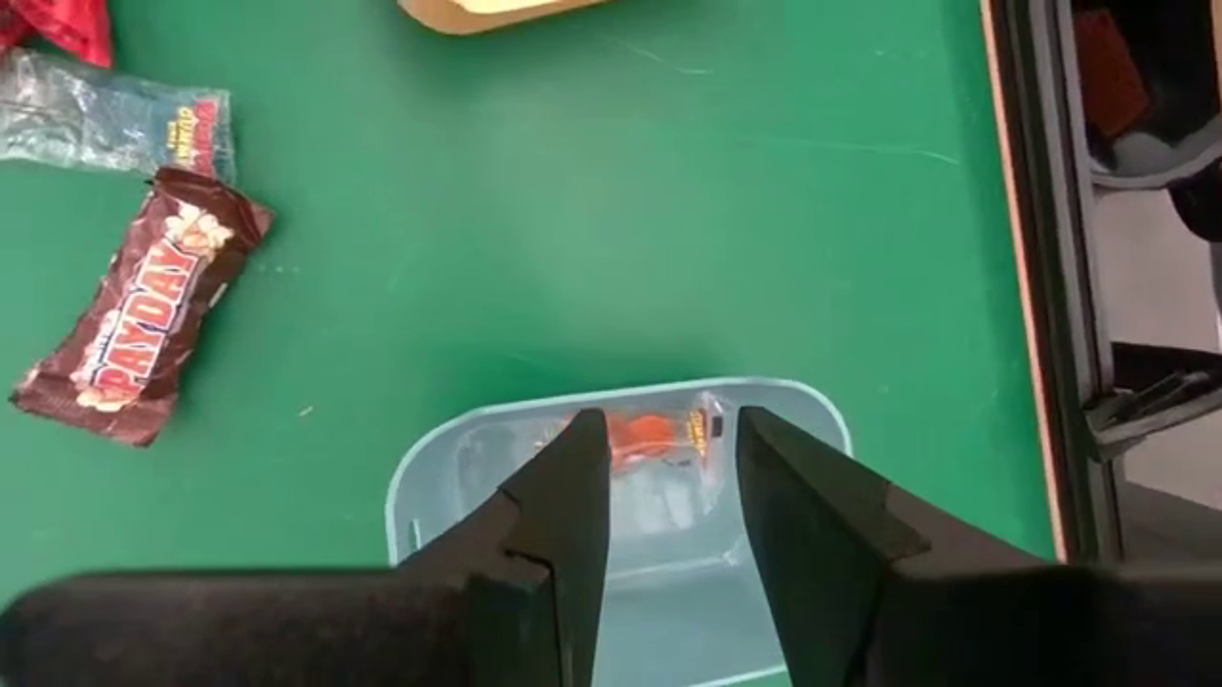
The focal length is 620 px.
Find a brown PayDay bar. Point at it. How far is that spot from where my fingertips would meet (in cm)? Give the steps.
Where the fingertips would meet: pixel (667, 447), depth ≈ 10.9 cm
Brown PayDay bar: pixel (100, 388), depth ≈ 20.6 cm
Ahead = object depth - fingertip depth = 20.6 - 10.9 = 9.7 cm
Right of the fingertips ≈ -18.1 cm
Down from the fingertips ≈ -0.3 cm
Total distance = sqrt(ahead^2 + right^2 + down^2) = sqrt(9.7^2 + (-18.1)^2 + (-0.3)^2) = 20.5 cm
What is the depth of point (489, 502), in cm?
7.1
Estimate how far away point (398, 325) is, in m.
0.240
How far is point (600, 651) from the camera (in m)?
0.230
